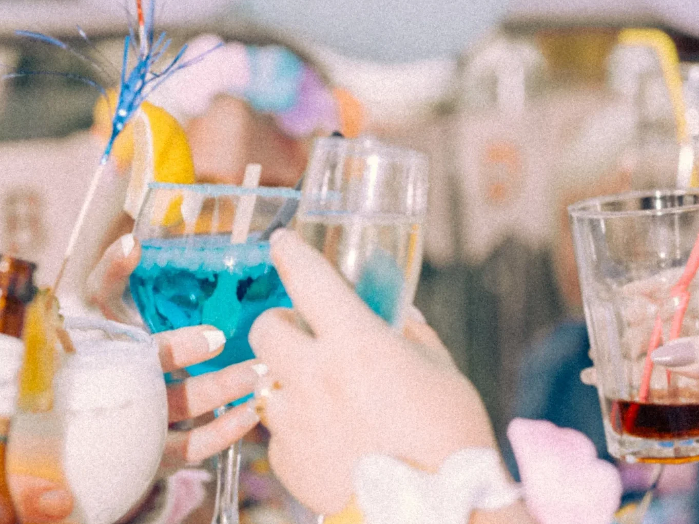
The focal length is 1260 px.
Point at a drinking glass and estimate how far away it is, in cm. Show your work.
Pixel: (647, 312)
Opposite edges: (647, 192), (678, 462)
Apparent span = sqrt((678 - 647)**2 + (462 - 192)**2) = 272 px
Physical span ~ 13.5 cm
Distance = focal length * physical span / apparent span = 1260 * 13.5 / 272 = 62.5 cm
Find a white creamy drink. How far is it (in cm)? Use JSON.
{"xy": [98, 425], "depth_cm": 52.7}
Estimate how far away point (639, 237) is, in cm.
62.2
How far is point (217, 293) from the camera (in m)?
0.613
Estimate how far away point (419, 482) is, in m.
0.590
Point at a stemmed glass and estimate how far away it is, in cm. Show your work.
Pixel: (367, 216)
Opposite edges: (345, 138), (399, 323)
Apparent span = sqrt((399 - 345)**2 + (323 - 138)**2) = 193 px
Physical span ~ 8.9 cm
Distance = focal length * physical span / apparent span = 1260 * 8.9 / 193 = 58.1 cm
